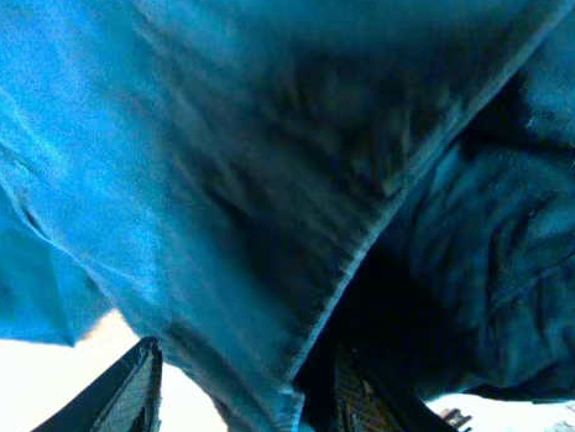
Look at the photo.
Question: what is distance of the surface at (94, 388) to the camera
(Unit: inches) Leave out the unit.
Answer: 2.6

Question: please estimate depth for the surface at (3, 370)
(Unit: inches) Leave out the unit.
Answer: 8.1

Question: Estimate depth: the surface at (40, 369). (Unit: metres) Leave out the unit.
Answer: 0.215

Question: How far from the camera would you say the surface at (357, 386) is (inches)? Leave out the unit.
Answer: 3.1

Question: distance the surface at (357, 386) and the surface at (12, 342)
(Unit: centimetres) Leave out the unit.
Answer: 21.2

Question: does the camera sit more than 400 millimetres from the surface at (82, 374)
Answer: No

